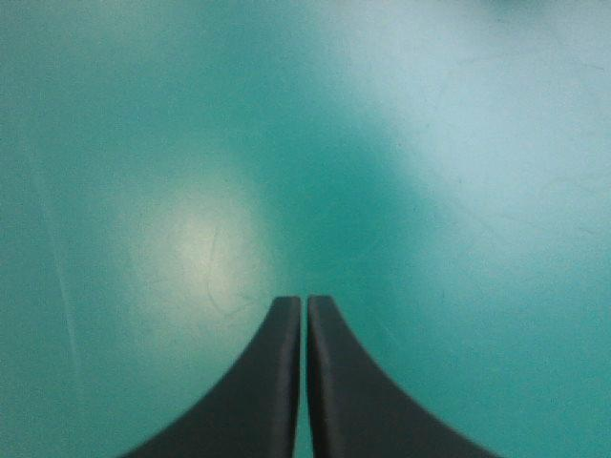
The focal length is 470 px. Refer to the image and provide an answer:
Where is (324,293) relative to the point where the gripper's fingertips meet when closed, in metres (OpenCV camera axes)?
(0.010, 0.015, 0.128)

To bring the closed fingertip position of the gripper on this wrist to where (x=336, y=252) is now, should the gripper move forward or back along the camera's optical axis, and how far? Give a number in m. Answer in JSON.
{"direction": "forward", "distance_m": 0.124}

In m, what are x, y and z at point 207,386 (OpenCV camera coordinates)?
(-0.052, 0.101, 0.264)

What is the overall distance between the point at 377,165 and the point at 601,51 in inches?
4.35

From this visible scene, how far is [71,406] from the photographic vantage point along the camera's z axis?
0.917ft

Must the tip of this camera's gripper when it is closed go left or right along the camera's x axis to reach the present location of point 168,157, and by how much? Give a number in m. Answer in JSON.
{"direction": "left", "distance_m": 0.072}

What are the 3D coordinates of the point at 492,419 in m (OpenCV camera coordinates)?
(0.096, 0.108, 0.241)

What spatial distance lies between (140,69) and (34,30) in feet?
0.206

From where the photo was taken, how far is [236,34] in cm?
23.8

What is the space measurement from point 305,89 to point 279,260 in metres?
0.090

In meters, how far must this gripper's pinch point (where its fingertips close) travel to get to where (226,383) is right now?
0.044

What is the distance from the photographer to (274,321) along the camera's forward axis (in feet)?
0.329

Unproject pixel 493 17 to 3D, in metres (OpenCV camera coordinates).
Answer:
(0.088, -0.086, 0.219)

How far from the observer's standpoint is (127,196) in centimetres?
25.8

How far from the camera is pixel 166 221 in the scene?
0.841ft

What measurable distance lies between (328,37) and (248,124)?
2.29 inches

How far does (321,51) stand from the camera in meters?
0.232

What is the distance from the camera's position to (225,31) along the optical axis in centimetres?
23.8

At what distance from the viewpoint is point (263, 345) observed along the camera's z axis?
9.0 cm

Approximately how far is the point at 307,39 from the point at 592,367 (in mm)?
211

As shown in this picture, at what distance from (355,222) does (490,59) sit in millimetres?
99

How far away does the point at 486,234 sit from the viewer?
0.759ft
